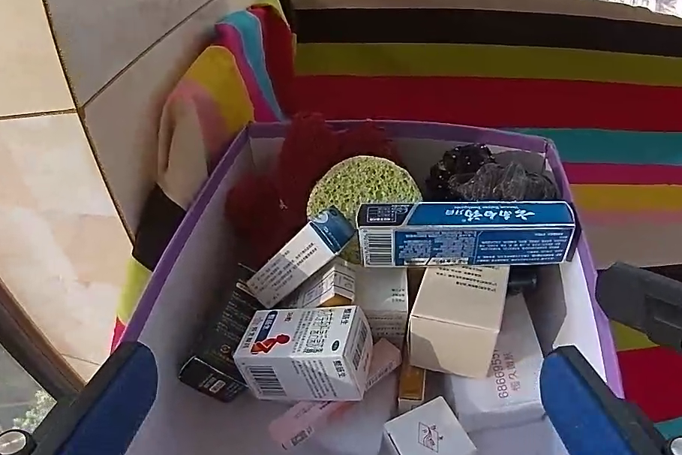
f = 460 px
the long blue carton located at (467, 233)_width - 3.5 cm
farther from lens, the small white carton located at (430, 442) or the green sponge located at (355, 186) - The green sponge
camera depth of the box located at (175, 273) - 24.1 cm
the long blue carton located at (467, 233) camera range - 24.3 cm
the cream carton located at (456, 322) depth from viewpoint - 23.1 cm
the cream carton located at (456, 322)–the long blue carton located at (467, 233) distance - 4.8 cm
